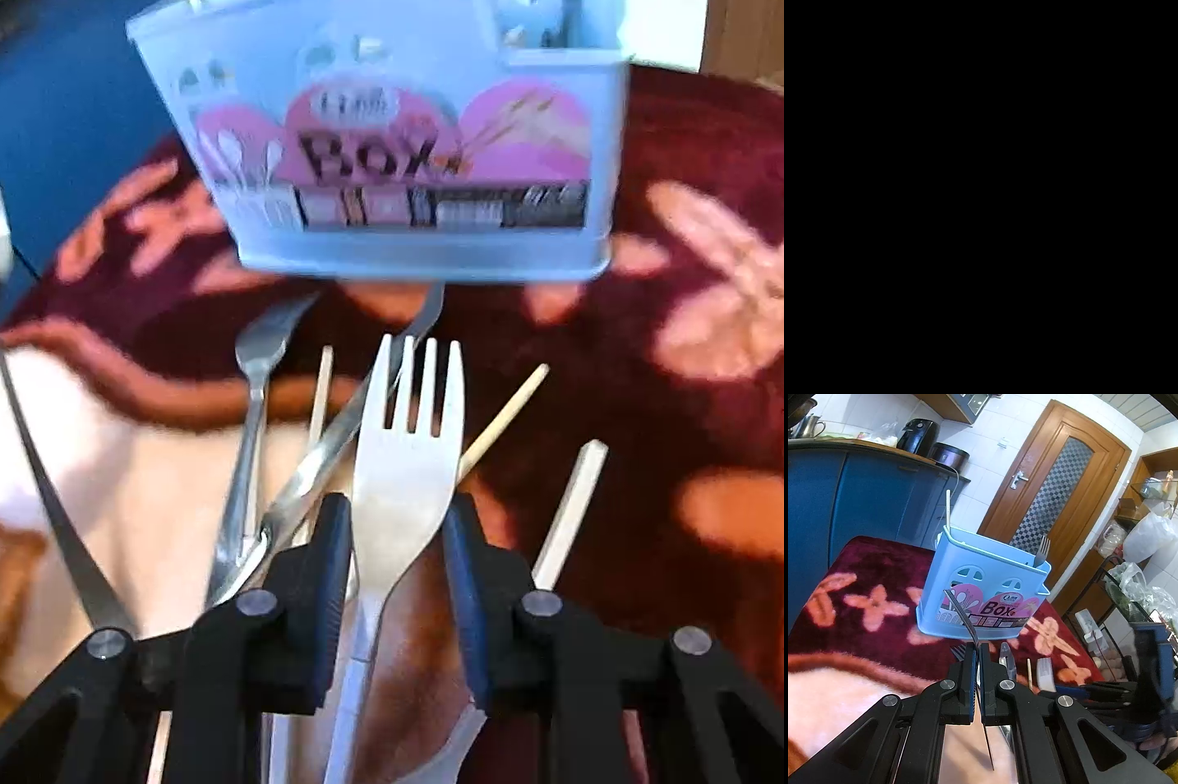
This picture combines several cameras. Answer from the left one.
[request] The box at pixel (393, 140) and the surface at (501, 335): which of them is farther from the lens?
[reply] surface at (501, 335)
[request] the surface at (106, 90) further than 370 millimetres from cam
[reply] yes
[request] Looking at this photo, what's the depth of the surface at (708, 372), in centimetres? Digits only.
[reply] 17
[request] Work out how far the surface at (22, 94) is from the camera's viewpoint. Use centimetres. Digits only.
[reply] 42
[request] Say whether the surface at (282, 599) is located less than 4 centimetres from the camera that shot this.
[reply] no
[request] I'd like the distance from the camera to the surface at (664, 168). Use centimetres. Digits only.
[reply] 24
